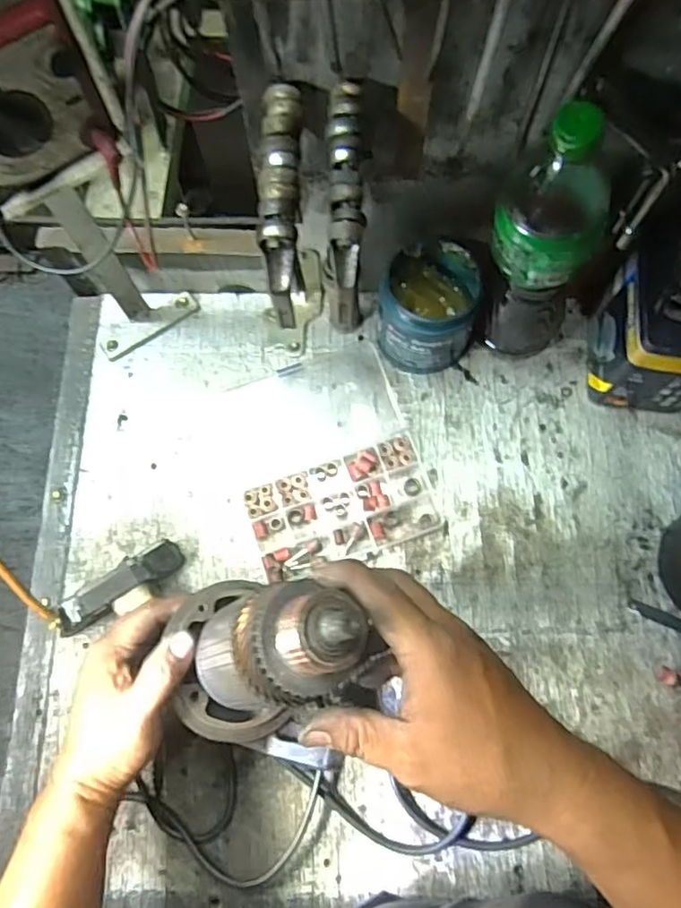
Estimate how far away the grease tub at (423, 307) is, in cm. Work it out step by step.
Edges: (431, 244), (430, 374)
Real span ≈ 12.1 cm
Span in the image = √((431 − 430)² + (374 − 244)²) = 130 px
Focal length ≈ 600 px
Distance = focal length × real span ÷ span in the image = 600 × 12.1 ÷ 130 = 55.8 cm
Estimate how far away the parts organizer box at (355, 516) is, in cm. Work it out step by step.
Edges: (257, 545), (430, 482)
Real span ≈ 17.0 cm
Span in the image = √((430 − 257)² + (545 − 482)²) = 184 px
Distance = focal length × real span ÷ span in the image = 600 × 17.0 ÷ 184 = 55.4 cm
